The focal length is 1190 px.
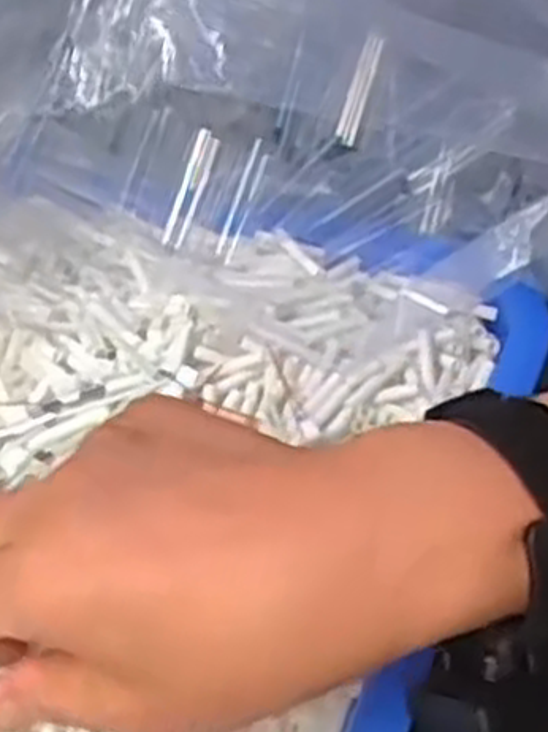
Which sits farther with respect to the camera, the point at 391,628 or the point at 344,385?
the point at 344,385

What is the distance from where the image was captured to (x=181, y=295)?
0.45 m

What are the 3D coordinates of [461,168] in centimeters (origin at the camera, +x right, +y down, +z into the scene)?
(7.4, -7.8, 47.0)

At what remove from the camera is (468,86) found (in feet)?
1.56

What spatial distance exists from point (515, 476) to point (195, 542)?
8.0 centimetres

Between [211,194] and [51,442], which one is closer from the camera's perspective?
[51,442]

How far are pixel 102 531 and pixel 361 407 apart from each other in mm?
142

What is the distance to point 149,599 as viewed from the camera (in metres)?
0.28

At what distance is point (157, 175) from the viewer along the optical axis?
50.1 centimetres

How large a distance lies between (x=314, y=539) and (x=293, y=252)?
20.6 cm

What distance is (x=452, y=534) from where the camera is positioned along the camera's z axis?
287 mm

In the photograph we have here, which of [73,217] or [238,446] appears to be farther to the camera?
[73,217]

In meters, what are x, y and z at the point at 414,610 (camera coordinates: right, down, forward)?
(0.033, 0.057, 0.286)

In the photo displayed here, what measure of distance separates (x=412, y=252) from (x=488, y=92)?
0.237 feet

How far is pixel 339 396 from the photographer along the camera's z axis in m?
0.41

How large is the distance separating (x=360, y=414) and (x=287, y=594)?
136 mm

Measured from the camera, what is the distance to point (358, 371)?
16.52 inches

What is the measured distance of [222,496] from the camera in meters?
0.30

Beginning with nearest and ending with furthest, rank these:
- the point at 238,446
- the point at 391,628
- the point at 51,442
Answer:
the point at 391,628, the point at 238,446, the point at 51,442

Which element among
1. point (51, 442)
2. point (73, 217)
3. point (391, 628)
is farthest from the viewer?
point (73, 217)

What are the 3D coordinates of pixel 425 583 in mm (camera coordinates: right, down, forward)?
(35, 51, 286)

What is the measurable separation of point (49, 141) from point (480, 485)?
0.809 ft

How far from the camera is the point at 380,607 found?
0.29 meters
